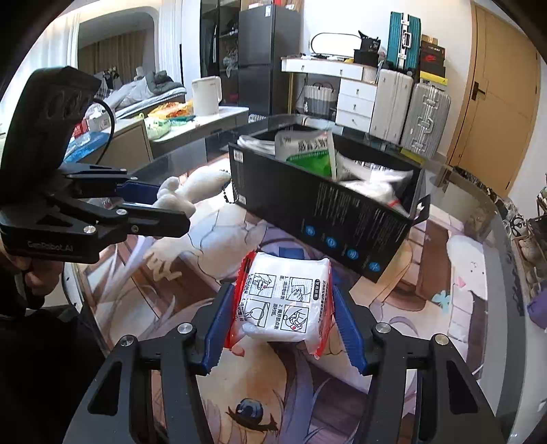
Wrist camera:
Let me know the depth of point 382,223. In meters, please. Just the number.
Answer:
0.14
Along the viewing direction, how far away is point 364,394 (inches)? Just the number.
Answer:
4
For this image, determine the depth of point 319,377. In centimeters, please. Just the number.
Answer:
12
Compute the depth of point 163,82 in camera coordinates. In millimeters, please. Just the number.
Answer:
1341
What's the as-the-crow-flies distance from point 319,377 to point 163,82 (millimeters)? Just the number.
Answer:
2308
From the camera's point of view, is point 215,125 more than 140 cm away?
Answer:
no
